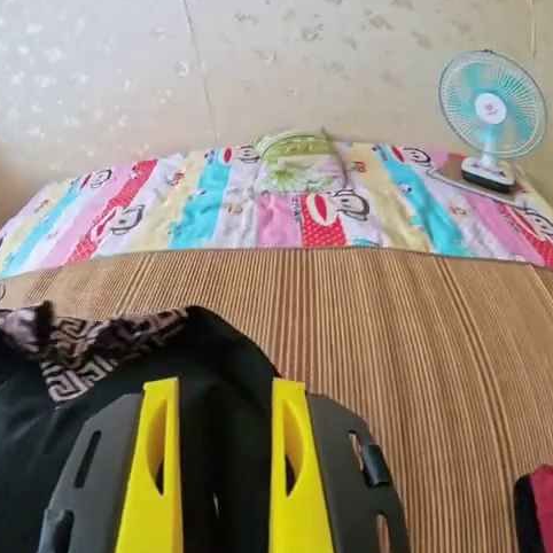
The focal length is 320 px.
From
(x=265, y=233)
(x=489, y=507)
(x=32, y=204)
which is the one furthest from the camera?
(x=32, y=204)

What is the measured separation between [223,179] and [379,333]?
972mm

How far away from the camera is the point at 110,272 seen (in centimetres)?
89.3

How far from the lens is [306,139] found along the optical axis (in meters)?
1.429

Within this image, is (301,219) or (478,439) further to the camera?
(301,219)

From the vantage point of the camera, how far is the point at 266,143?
1.510 metres

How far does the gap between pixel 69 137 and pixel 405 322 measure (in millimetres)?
1929

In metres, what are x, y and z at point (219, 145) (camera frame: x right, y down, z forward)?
(-0.269, -0.703, 1.682)

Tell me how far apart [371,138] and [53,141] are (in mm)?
1714

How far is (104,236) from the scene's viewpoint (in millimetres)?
1079

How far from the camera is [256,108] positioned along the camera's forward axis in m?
1.559

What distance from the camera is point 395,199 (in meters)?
1.166

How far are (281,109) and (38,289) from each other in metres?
1.336

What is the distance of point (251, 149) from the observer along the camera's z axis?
1.589m

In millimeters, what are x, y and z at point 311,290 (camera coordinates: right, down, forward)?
(82, 32, 773)

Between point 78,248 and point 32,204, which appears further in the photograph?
point 32,204

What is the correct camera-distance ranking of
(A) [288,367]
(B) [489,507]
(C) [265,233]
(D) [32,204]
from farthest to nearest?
(D) [32,204] > (C) [265,233] > (A) [288,367] > (B) [489,507]

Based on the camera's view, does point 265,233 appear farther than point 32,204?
No

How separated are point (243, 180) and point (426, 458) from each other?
118.0 cm

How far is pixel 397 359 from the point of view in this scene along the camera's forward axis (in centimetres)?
60.8

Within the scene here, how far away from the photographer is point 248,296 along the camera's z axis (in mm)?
767

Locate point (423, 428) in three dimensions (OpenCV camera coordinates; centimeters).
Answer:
(26.6, 23.9, 49.1)

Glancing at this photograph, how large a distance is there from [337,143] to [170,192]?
833 millimetres
